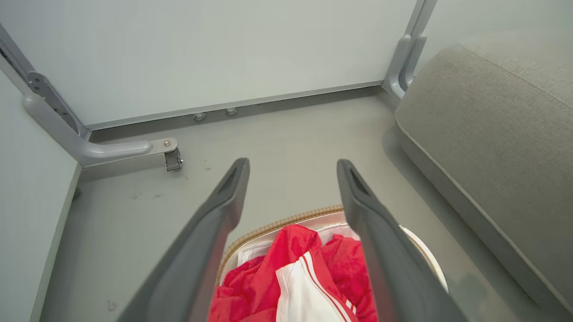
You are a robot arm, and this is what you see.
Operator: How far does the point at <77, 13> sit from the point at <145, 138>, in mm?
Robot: 334
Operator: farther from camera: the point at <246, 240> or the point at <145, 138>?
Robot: point at <145, 138>
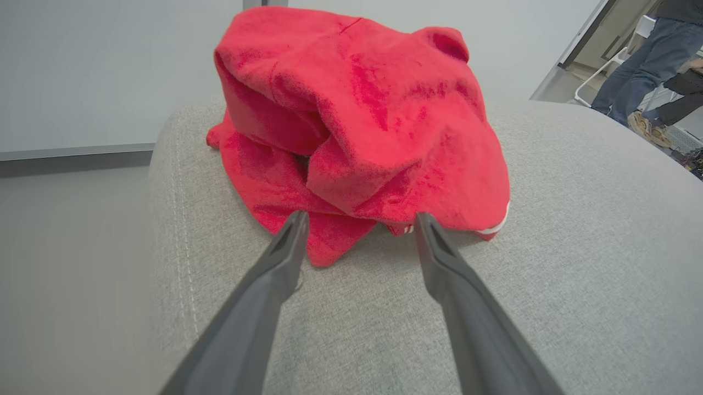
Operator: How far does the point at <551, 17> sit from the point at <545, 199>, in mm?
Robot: 790
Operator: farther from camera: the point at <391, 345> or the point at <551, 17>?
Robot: point at <551, 17>
